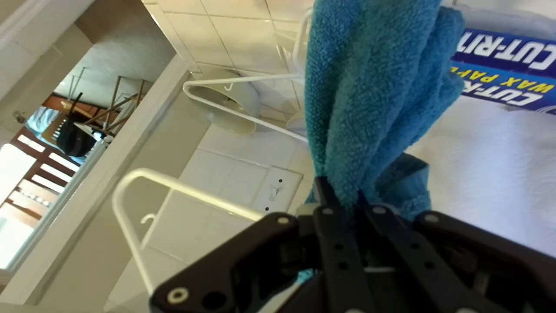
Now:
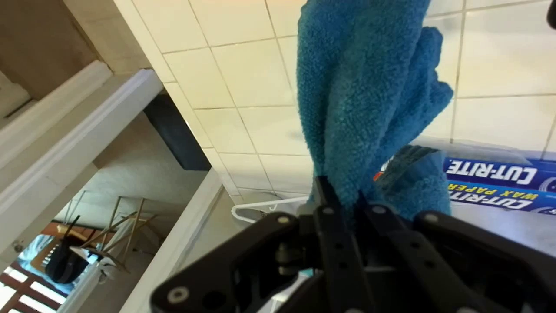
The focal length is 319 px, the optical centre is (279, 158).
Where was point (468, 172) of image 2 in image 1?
[465, 47]
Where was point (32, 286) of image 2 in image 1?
[50, 156]
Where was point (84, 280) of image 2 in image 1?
[92, 154]
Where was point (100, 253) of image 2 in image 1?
[103, 131]
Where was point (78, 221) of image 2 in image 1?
[81, 99]
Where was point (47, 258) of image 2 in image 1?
[57, 132]
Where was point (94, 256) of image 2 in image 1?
[98, 134]
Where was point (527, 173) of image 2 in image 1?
[549, 53]
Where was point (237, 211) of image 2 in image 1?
[191, 88]
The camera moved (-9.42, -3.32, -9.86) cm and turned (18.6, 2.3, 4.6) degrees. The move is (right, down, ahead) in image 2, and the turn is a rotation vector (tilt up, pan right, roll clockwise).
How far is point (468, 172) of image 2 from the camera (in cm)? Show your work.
In image 1: (465, 47)
Lens distortion: small
Corrected for the turn = (465, 47) rotated by (-18.6, -2.3, -4.6) degrees = (433, 143)
Parallax in x = 433 - 468 = -35 px
Pixels from centre = 433 - 279 = 154 px
Depth = (focal length * move right - pixels from centre * move ahead) / parallax = (319 * (-9.42) - 154 * (-9.86)) / (-35) = (-3004.98 - (-1518.44)) / (-35) = -1486.54 / (-35) = 42.5 cm
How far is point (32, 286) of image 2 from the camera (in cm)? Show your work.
In image 1: (50, 156)
Lens distortion: small
Corrected for the turn = (50, 156) rotated by (-18.6, -2.3, -4.6) degrees = (19, 286)
Parallax in x = 19 - 32 = -13 px
Pixels from centre = 19 - 279 = -260 px
Depth = (focal length * move right - pixels from centre * move ahead) / parallax = (319 * (-9.42) - (-260) * (-9.86)) / (-13) = (-3004.98 - 2563.6) / (-13) = -5568.58 / (-13) = 428.4 cm
